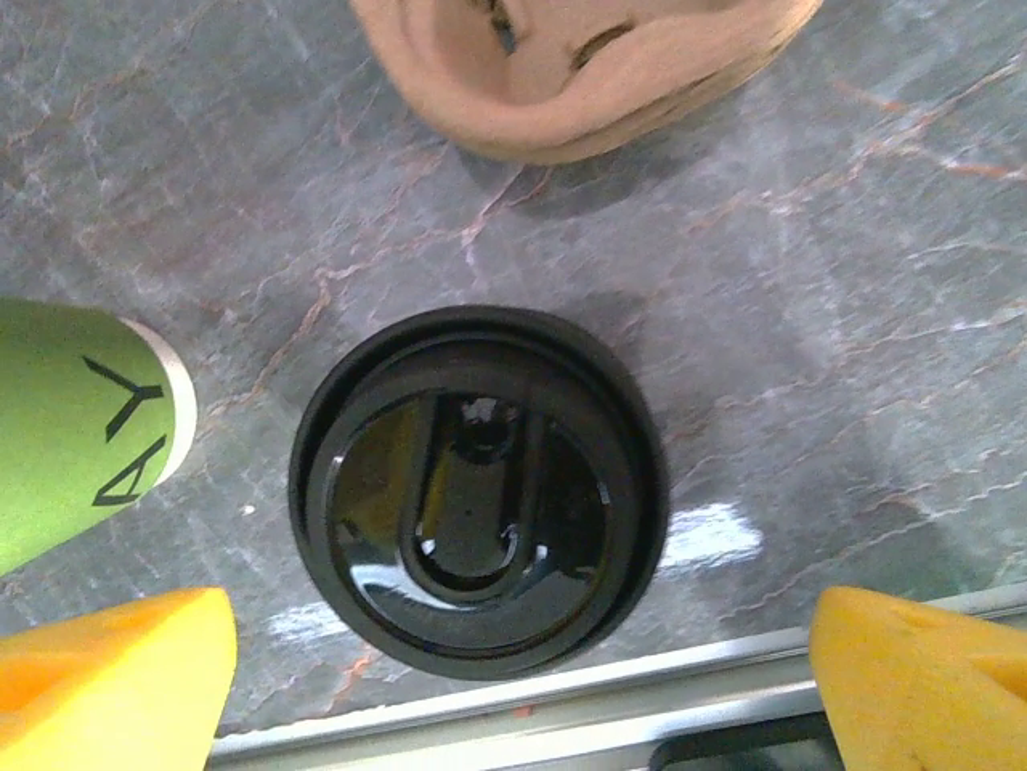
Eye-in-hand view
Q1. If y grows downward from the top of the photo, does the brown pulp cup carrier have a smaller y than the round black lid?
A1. yes

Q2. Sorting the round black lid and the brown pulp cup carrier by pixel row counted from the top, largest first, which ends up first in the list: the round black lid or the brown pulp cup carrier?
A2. the round black lid

